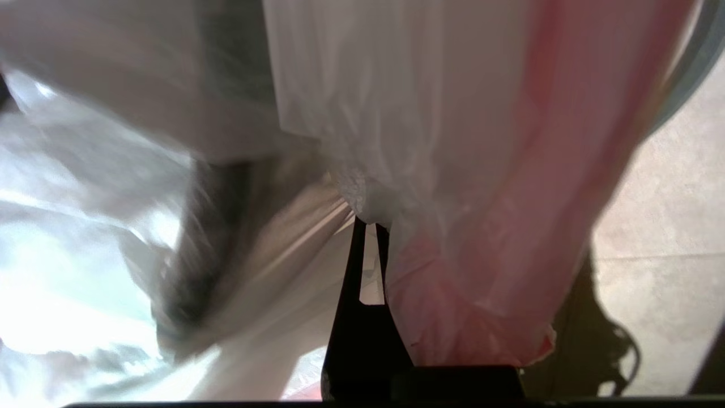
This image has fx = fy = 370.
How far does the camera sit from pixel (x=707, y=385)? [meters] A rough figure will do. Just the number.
0.45
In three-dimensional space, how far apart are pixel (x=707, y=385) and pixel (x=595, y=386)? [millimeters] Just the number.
130
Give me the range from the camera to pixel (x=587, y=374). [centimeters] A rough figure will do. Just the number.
46
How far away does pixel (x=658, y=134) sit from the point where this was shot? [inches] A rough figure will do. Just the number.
12
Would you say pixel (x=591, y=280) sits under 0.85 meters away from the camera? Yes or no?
yes
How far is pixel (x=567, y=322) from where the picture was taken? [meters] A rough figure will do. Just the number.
0.43
